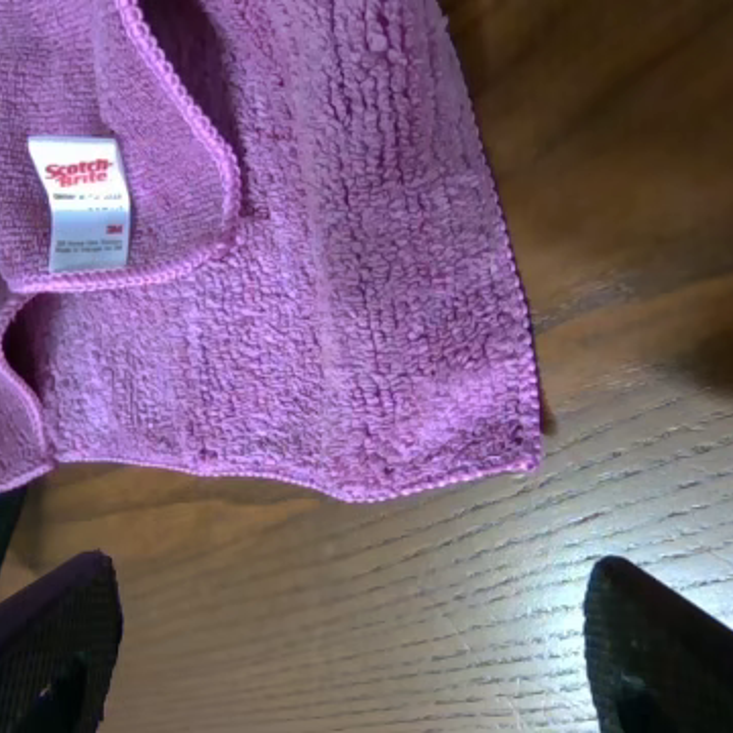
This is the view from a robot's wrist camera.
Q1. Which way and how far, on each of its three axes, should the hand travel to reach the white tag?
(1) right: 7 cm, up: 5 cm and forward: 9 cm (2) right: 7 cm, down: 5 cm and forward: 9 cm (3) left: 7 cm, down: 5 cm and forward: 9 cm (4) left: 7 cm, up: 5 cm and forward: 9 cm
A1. 4

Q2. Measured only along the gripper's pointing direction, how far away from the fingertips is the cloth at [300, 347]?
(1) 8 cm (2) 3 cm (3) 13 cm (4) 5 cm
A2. 1

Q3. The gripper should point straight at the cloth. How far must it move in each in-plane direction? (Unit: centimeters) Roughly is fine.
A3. Left: 1 cm and up: 1 cm.

